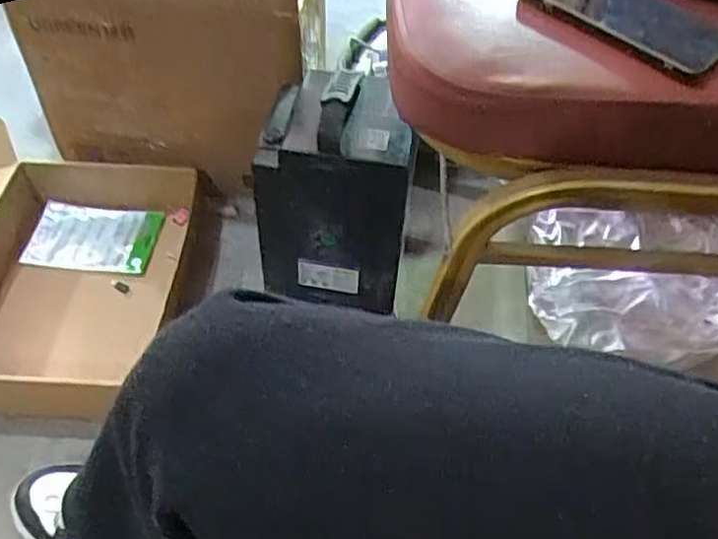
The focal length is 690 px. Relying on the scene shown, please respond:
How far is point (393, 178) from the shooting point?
76.5 centimetres

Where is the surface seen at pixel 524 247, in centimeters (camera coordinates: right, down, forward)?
(14.5, -1.9, 60.6)

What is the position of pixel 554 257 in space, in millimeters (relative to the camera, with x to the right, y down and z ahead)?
(173, -10, 608)

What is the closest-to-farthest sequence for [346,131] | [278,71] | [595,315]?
[346,131]
[278,71]
[595,315]

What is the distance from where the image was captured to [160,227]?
101.2 cm

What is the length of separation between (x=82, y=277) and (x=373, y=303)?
405 millimetres

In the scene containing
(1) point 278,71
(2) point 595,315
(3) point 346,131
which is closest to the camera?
(3) point 346,131

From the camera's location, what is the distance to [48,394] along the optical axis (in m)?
0.78

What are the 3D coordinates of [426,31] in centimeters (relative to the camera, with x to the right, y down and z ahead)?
(5.2, -18.4, 53.3)

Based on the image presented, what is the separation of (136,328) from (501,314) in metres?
0.50

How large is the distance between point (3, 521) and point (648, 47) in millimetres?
781

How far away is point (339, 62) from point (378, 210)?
405 mm

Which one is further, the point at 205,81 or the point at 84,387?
the point at 205,81

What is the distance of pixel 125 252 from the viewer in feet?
3.21

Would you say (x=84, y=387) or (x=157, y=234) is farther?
(x=157, y=234)

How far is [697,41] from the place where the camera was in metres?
0.55

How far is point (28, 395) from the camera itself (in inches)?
30.78

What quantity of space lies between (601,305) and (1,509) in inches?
30.68

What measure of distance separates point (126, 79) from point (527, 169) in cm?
57.2

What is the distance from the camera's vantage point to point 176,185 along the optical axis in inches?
38.81

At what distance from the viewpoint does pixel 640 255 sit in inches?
24.75

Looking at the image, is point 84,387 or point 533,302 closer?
point 84,387

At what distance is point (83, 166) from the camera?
0.99m
